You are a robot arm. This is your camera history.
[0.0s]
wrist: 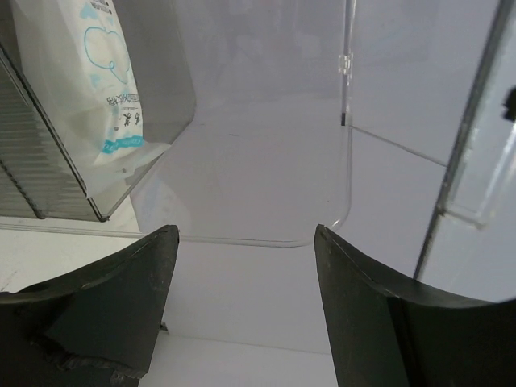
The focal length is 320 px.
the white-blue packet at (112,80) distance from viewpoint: 214 millimeters
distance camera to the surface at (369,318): 78 millimeters
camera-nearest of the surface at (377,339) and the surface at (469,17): The surface at (377,339)
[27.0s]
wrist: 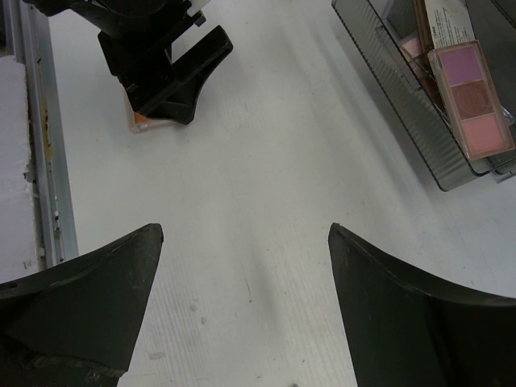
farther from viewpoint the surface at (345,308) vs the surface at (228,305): The surface at (228,305)
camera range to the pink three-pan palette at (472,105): 277 millimeters
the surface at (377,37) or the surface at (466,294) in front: The surface at (466,294)
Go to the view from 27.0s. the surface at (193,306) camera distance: 303 millimeters
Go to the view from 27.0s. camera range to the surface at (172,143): 353 millimeters
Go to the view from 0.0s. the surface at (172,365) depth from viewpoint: 608 millimeters
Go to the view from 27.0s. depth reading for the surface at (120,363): 108 millimeters
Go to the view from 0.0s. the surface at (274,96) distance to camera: 300 millimeters
